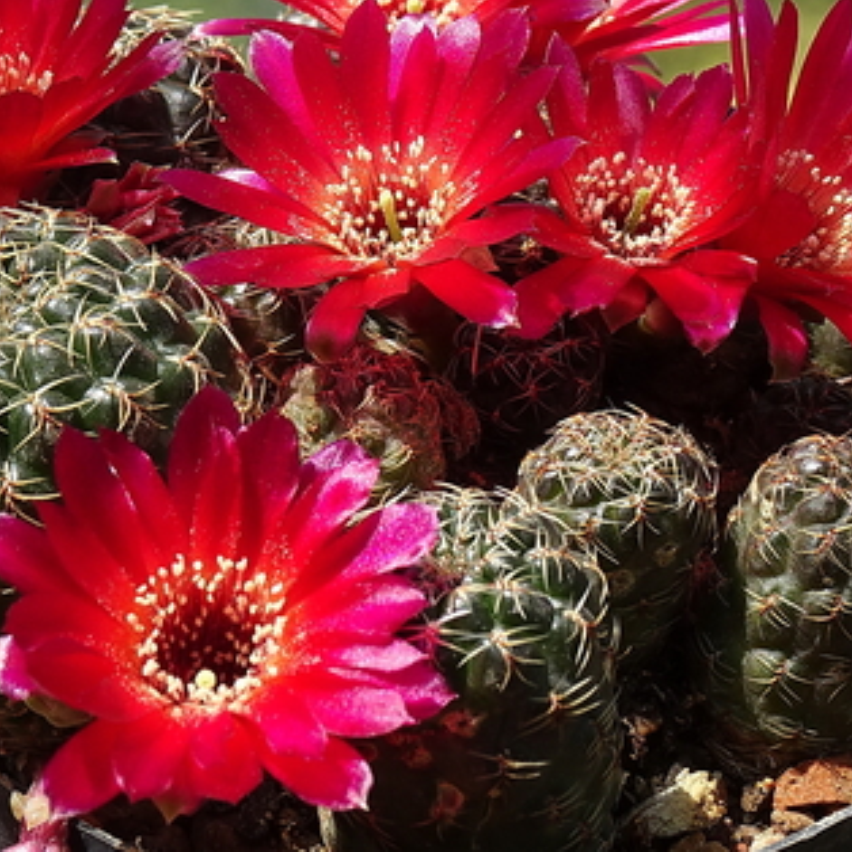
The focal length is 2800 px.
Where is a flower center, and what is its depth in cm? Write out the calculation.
Position in the image: (207, 630)
Edge pixels: (142, 668), (283, 587)
Apparent size = √((283 − 142)² + (668 − 587)²) = 163 px
Physical size ≈ 1.4 cm
Distance from the camera = focal length × physical size ÷ apparent size = 2800 × 1.4 ÷ 163 = 24.0 cm
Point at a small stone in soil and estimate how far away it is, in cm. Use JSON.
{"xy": [826, 785], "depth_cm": 25.6}
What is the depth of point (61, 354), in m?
0.239
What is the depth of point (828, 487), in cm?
24.9
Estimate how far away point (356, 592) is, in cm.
23.0
